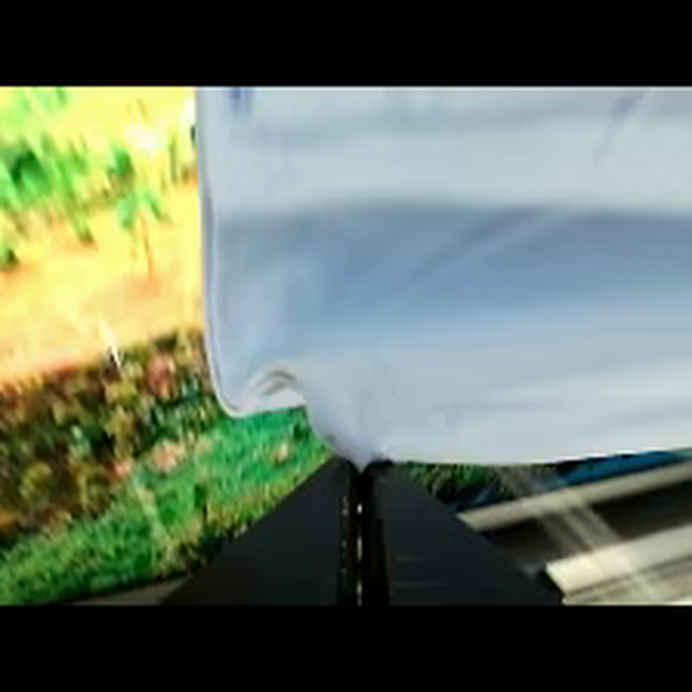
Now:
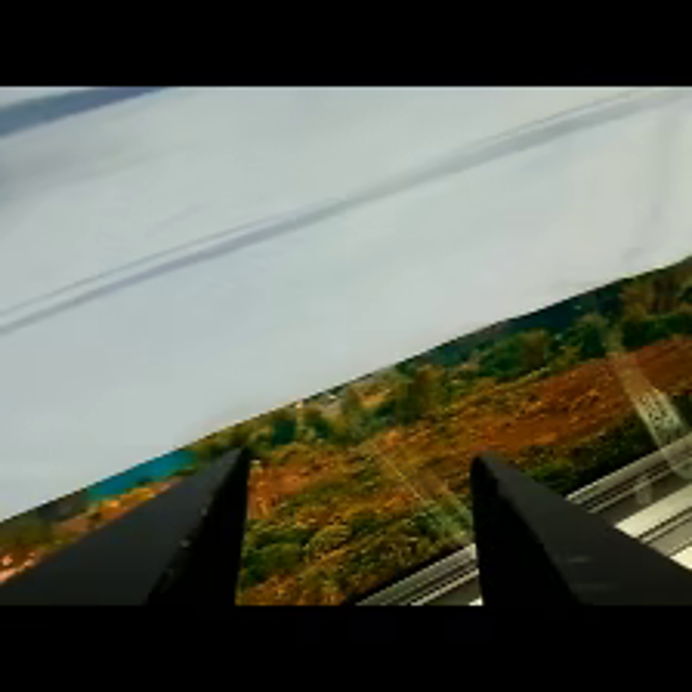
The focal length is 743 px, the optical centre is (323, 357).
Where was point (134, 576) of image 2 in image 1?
on the gripper
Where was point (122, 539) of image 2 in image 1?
on the gripper
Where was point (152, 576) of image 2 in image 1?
on the gripper
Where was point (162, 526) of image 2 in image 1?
on the gripper
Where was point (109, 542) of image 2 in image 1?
on the gripper
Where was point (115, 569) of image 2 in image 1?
on the gripper
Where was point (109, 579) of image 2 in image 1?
on the gripper
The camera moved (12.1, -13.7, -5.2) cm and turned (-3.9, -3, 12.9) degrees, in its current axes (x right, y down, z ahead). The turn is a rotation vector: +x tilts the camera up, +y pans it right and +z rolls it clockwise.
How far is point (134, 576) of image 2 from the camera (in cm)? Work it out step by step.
In image 1: it moves with the camera, so can't triangulate
Estimated depth ≈ 9.7 cm
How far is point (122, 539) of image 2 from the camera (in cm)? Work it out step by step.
In image 1: it moves with the camera, so can't triangulate
Estimated depth ≈ 10.7 cm
